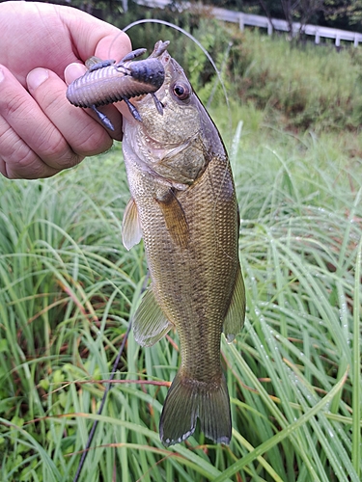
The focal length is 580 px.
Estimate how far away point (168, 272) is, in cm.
39.5
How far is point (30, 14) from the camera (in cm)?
40.3
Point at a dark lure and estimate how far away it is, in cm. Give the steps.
Location: (118, 82)
Opposite edges: (68, 98), (163, 67)
Apparent size = sqrt((163 - 68)**2 + (98 - 67)**2) = 100 px
Actual size ~ 5.7 cm
Depth = focal length * actual size / apparent size = 580 * 5.7 / 100 = 33.1 cm
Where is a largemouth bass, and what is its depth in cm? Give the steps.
Location: (186, 248)
Opposite edges: (160, 42), (207, 436)
Apparent size = sqrt((207 - 160)**2 + (436 - 42)**2) = 397 px
Actual size ~ 26.5 cm
Depth = focal length * actual size / apparent size = 580 * 26.5 / 397 = 38.7 cm
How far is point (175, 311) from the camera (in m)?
0.406
